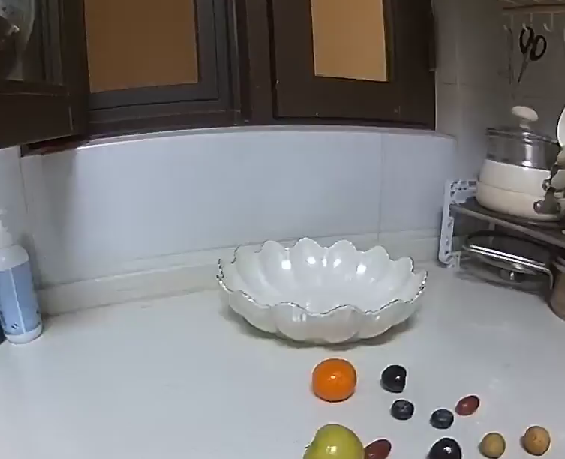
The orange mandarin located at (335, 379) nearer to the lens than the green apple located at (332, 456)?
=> Nope
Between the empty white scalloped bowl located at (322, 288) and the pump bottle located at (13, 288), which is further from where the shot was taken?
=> The empty white scalloped bowl
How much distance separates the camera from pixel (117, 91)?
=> Roughly 76.0 cm
